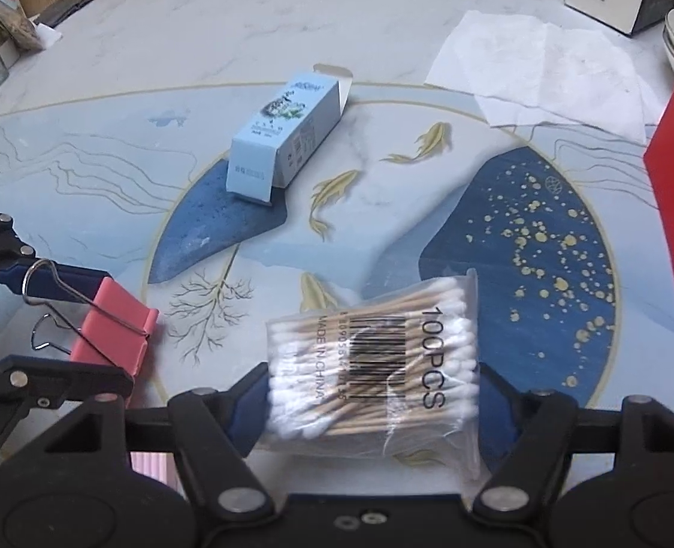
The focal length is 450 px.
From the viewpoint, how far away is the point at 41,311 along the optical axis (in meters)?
0.221

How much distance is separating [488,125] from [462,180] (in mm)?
55

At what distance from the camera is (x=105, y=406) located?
0.089 metres

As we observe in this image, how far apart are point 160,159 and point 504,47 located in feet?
0.897

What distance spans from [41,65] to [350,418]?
558 millimetres

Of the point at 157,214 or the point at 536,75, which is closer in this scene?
the point at 157,214

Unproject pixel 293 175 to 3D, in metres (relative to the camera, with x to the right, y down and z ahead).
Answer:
(-0.025, -0.055, 0.246)

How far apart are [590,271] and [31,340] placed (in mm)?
305

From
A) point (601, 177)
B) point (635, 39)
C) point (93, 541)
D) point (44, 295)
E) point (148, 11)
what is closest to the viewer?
point (93, 541)

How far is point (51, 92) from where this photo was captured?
368mm

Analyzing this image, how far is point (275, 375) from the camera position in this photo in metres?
0.134

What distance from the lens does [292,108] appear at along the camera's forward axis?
236 millimetres

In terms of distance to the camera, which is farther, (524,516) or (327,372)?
(327,372)

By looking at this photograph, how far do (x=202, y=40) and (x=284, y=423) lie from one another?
373 mm

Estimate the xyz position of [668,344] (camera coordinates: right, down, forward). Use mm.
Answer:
(160, 35, 171)

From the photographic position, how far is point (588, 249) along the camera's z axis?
205 mm

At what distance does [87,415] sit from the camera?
0.084 m

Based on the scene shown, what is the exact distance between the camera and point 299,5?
1.259 ft

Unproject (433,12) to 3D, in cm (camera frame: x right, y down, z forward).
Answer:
(8.4, -24.0, 35.4)

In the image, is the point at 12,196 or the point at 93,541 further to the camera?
the point at 12,196

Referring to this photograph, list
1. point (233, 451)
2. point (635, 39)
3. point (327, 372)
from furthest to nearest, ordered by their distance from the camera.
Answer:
point (635, 39), point (327, 372), point (233, 451)

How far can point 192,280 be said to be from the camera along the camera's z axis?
0.221 m

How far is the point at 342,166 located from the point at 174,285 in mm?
114
